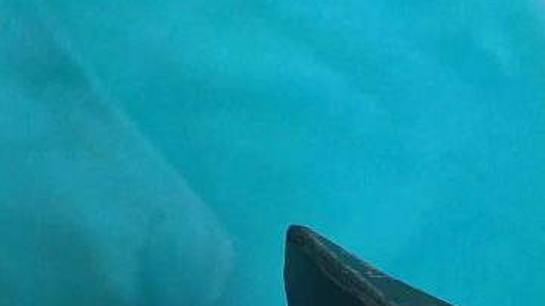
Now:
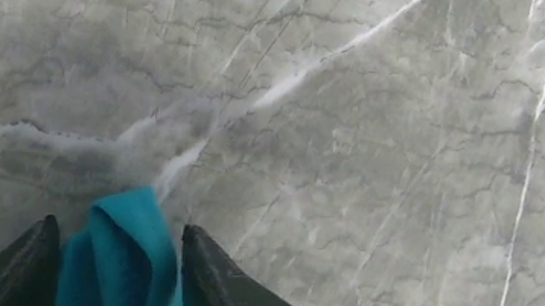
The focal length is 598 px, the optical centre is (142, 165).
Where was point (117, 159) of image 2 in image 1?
out of view
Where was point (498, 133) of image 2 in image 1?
out of view
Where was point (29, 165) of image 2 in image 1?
out of view
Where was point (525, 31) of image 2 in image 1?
out of view
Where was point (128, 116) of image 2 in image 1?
out of view
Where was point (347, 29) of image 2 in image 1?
out of view
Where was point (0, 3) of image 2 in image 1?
out of view
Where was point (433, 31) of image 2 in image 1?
out of view
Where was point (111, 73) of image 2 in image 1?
out of view
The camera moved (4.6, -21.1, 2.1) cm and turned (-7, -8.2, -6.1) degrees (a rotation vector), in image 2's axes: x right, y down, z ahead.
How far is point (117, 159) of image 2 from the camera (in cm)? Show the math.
In image 1: out of view, so can't triangulate
Depth ≈ 15.8 cm
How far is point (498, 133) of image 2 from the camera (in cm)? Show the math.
In image 1: out of view, so can't triangulate
Depth ≈ 20.1 cm
